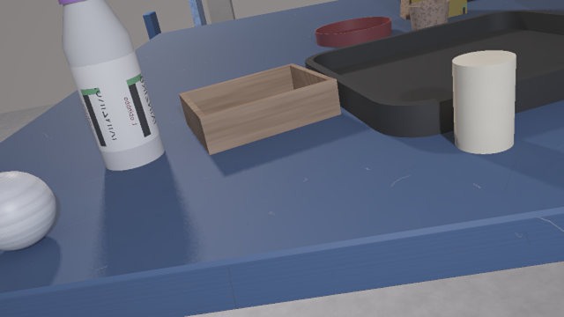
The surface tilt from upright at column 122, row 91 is 0 deg.
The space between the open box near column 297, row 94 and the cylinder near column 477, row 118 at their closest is 4.0 in.
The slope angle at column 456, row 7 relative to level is 90 deg.
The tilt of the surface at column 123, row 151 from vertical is 1 deg.
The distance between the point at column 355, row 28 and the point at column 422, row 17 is 5.3 in.
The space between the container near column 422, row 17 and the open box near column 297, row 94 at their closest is 8.7 in.
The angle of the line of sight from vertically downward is 66 deg.
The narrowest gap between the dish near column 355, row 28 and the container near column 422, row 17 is 1.1 in.
